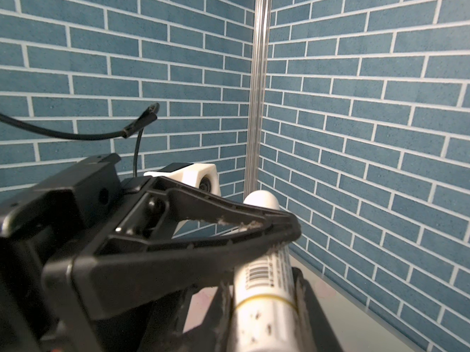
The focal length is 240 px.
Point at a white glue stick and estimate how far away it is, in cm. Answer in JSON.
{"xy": [265, 314], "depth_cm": 7.4}
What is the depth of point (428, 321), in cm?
46.4
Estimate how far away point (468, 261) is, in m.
0.41
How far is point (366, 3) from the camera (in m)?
0.49
